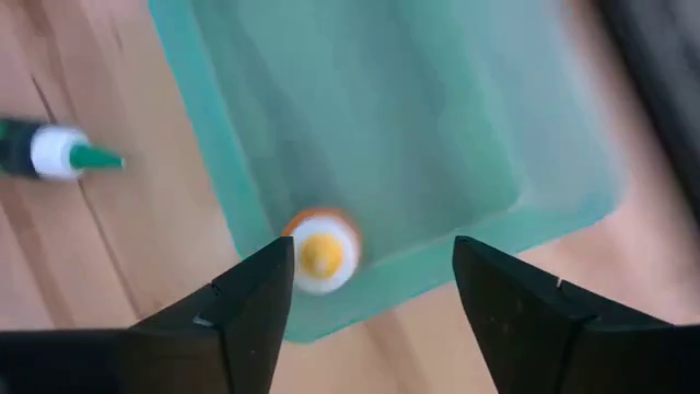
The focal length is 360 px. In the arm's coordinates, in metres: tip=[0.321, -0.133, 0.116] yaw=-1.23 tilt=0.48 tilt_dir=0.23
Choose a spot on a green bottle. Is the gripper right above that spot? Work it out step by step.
Green bottle: pixel (47, 151)
Where the gripper would land: (355, 248)
Gap right in the image ≈ -0.166 m
Gap up in the image ≈ 0.049 m
Image right, in the arm's axes = (cos(yaw), sin(yaw)) = (cos(-1.23), sin(-1.23)) = (0.334, -0.942)
Image up, in the arm's axes = (-sin(yaw), cos(yaw)) = (0.942, 0.334)
Move = gap right × image right + gap up × image up = -0.166 × (0.334, -0.942) + 0.049 × (0.942, 0.334) = (-0.009, 0.173) m
Target = tip + move = (0.321, -0.133) + (-0.009, 0.173) = (0.312, 0.040) m
Length of the move = √((-0.009)² + 0.173²) = 0.173 m
Lined up (within 0.02 m)? 0.173 ≥ 0.02, so no
